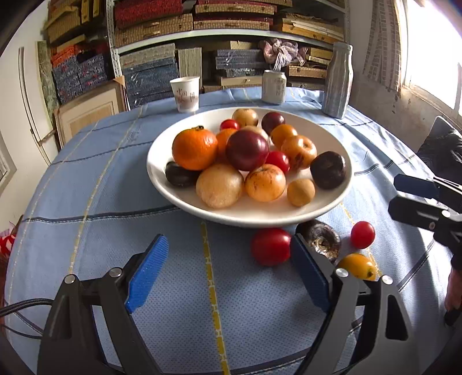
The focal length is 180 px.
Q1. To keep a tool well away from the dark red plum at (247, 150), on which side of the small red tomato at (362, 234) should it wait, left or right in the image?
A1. right

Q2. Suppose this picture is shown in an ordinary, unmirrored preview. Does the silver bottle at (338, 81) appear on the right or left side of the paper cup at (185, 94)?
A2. right

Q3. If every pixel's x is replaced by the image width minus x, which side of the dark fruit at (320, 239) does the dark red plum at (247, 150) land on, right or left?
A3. right

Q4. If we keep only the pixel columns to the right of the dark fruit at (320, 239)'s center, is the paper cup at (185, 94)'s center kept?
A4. no

